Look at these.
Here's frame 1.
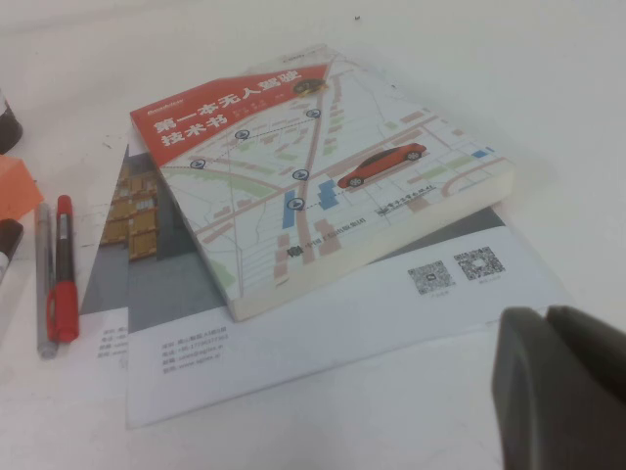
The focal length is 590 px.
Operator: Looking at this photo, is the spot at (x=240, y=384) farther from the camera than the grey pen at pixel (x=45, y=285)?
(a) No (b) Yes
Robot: a
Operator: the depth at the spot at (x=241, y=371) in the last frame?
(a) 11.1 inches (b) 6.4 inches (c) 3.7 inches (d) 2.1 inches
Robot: a
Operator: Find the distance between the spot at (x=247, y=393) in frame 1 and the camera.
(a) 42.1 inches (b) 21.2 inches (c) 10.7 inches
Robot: c
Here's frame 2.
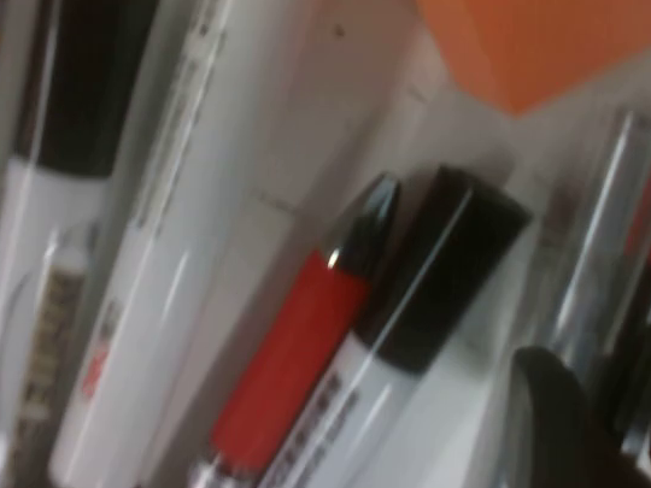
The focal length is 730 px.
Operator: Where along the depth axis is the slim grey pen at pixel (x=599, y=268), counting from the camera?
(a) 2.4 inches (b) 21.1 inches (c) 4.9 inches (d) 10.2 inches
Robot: c
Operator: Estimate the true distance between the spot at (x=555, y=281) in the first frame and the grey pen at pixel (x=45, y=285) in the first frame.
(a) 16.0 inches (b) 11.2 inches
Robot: b
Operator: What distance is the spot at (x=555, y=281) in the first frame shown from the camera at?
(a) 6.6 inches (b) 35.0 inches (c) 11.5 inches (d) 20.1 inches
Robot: c
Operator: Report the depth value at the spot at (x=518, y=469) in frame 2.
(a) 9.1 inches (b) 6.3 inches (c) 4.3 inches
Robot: c
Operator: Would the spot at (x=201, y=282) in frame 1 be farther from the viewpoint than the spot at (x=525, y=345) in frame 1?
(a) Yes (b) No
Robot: a
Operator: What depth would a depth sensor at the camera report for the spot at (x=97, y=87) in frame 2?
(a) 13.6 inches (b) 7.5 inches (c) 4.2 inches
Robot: c
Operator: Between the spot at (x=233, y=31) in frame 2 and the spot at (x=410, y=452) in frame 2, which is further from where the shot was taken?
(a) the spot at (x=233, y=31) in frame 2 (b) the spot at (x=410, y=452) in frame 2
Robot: b
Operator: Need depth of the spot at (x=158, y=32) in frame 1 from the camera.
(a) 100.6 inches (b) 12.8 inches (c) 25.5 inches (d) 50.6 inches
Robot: c
